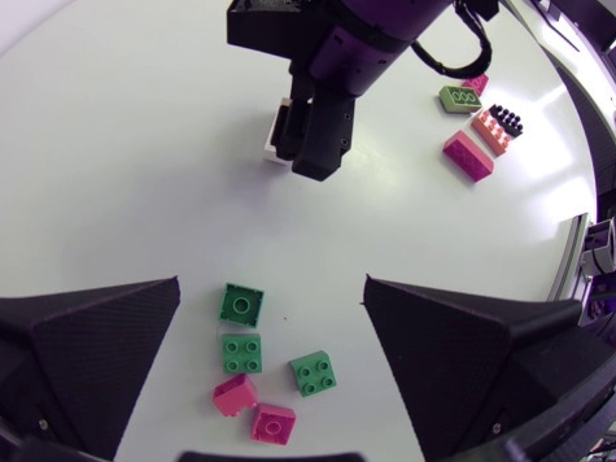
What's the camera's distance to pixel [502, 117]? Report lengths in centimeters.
34.7
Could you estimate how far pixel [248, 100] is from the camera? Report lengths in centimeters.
28.3
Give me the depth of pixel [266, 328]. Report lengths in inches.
9.6
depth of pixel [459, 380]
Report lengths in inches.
2.3
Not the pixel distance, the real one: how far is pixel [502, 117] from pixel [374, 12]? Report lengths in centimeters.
35.4
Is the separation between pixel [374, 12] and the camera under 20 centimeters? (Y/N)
Y.
